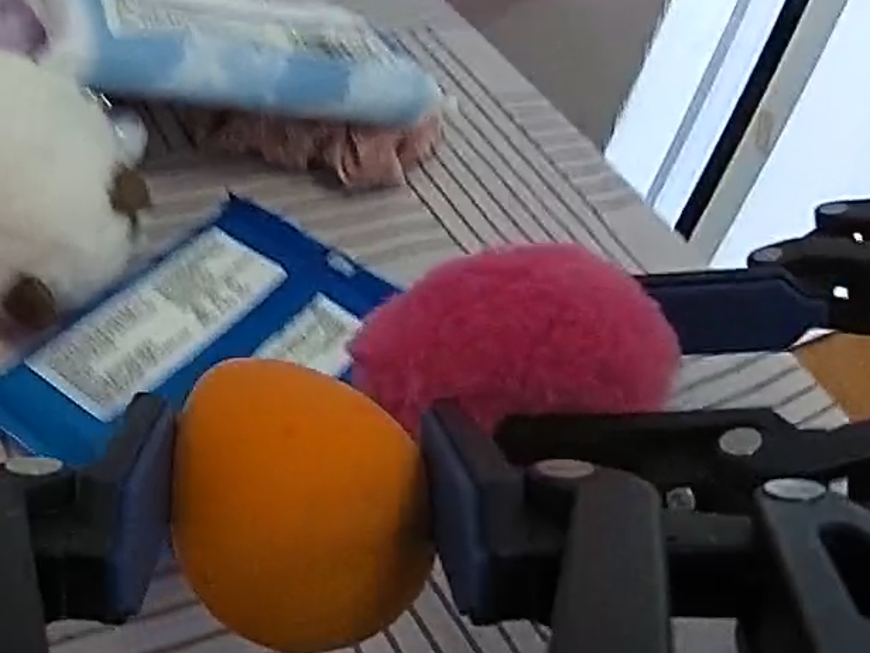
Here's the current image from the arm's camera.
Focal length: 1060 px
Operator: Toward which side of the frame must the orange sponge at (302,544) be moved to get to the pink fluffy ball at (547,328)? Say left or right. Answer in JSON.
Robot: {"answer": "right"}
Operator: When the orange sponge at (302,544) is moved to the pink fluffy ball at (547,328), is the motion up or down in the image? Answer in JSON.
Robot: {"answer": "up"}
